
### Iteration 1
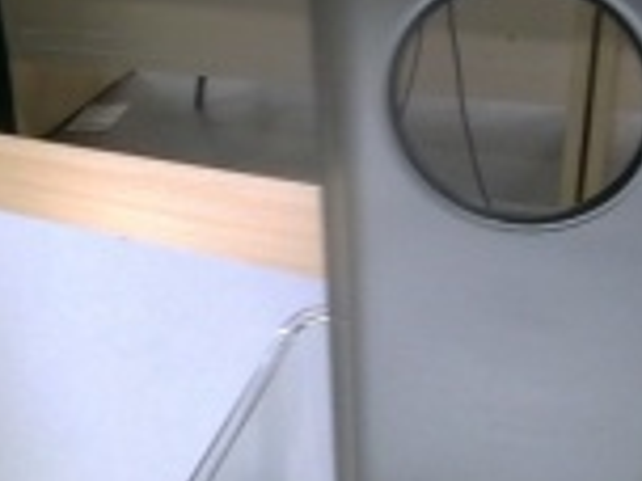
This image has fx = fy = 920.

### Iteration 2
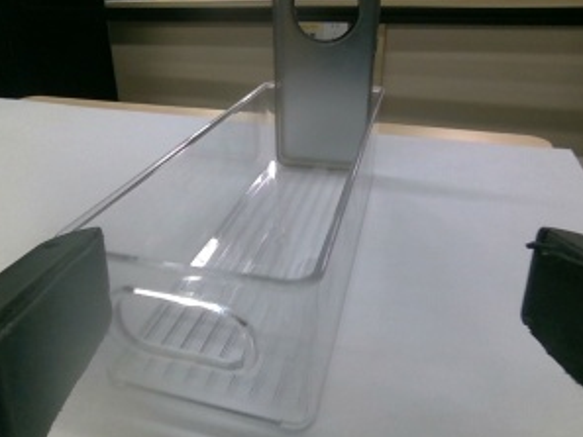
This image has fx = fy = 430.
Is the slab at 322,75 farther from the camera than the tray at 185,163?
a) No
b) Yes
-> b
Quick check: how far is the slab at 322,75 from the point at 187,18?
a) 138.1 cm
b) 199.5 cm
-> a
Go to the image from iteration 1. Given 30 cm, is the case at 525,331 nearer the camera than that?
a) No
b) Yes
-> b
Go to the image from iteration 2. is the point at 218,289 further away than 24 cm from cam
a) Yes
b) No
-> b
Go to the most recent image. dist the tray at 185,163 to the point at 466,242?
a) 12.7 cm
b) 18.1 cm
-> b
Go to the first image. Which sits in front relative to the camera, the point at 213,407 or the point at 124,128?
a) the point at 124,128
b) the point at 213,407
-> b
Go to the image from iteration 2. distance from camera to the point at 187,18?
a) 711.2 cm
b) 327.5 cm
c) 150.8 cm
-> c
